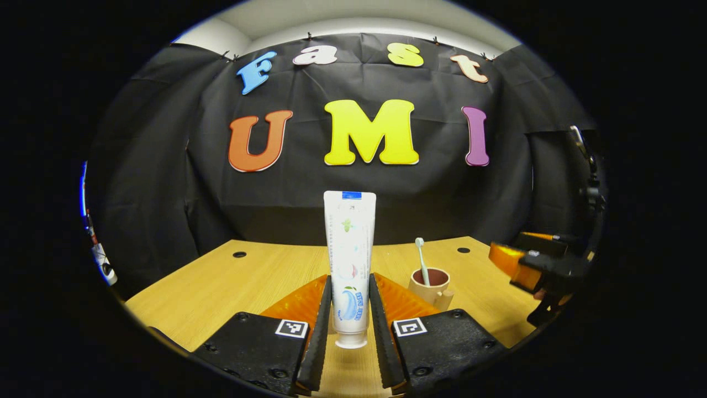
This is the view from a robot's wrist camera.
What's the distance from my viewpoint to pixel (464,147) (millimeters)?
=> ~591 millimeters
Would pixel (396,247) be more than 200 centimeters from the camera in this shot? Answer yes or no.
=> No
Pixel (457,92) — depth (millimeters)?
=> ~562 millimeters
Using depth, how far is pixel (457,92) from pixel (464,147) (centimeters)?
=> ~33.9 centimeters
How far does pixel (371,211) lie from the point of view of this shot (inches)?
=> ~4.6 inches
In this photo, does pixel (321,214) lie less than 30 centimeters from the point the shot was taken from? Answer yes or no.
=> No
